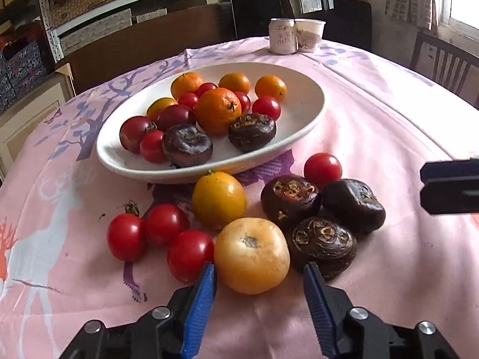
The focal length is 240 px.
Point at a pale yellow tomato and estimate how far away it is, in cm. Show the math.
Location: (251, 251)
Edges: (252, 217), (252, 294)
Size in pixels = 294 - 217 = 77 px
Real size ≈ 4.1 cm
Depth = focal length * real size / size in pixels = 240 * 4.1 / 77 = 12.8 cm
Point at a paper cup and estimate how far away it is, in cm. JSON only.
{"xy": [309, 29], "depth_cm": 42.4}
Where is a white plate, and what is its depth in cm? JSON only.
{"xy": [304, 103], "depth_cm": 24.7}
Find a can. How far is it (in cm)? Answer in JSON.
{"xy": [283, 39], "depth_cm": 43.9}
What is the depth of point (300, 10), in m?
1.99
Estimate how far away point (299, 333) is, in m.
0.12
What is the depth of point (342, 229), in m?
0.13
